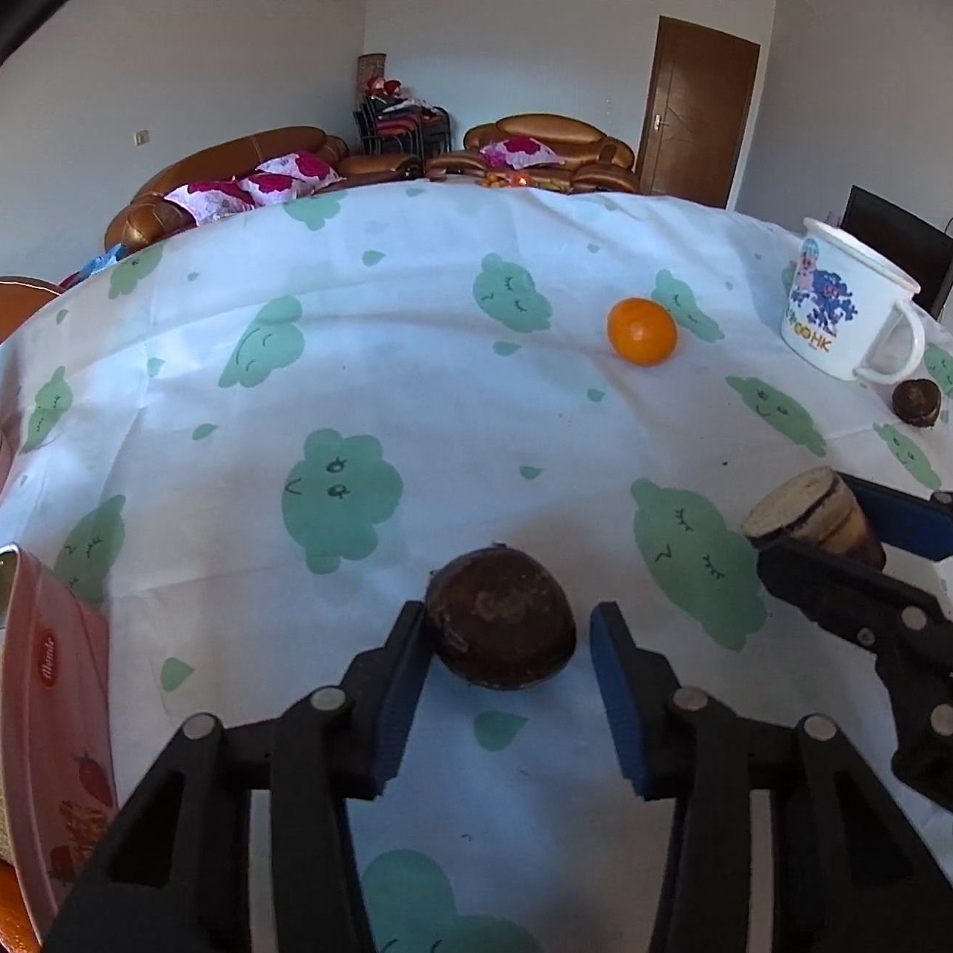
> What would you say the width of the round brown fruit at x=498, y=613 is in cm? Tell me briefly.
Close to 3.5 centimetres.
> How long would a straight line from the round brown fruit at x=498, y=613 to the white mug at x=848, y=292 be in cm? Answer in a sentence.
My estimate is 29.3 centimetres.
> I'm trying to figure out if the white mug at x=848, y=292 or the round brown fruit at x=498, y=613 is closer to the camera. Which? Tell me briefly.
Looks like the round brown fruit.
